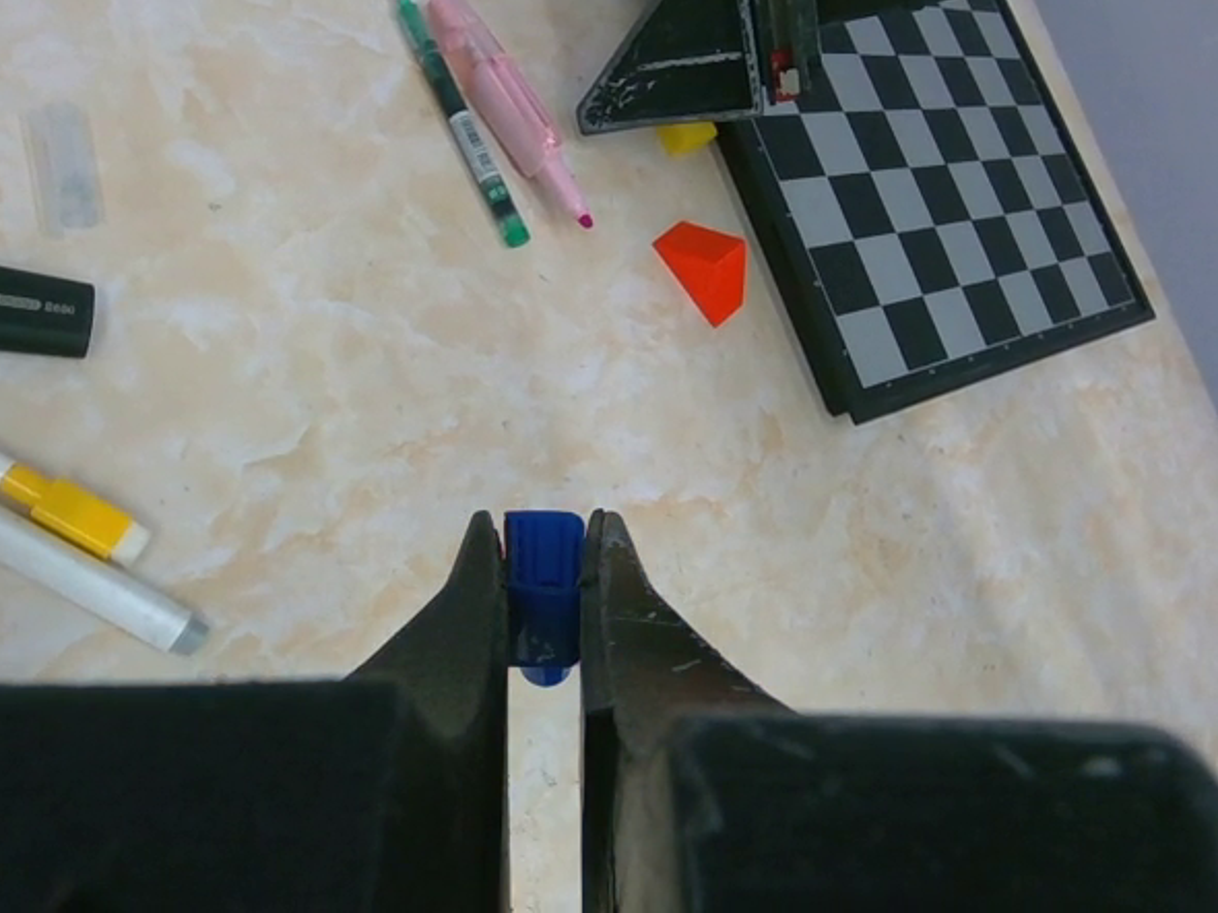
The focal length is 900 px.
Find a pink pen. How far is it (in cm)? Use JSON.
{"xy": [488, 75], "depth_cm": 36.3}
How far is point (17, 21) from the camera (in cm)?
29.3
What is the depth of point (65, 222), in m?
0.282
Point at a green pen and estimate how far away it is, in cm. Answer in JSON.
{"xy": [471, 139], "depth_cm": 36.1}
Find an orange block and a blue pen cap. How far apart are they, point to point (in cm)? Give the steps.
Orange block: at (702, 253), depth ≈ 39.8 cm
Blue pen cap: at (543, 531), depth ≈ 13.1 cm
Offset in the image plane ≈ 11.2 cm
Depth offset = 39.8 − 13.1 = 26.7 cm
Total distance = √(offset in the image plane² + depth offset²) = √(11.2² + 26.7²) = 29.0 cm
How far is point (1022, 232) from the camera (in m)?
0.526
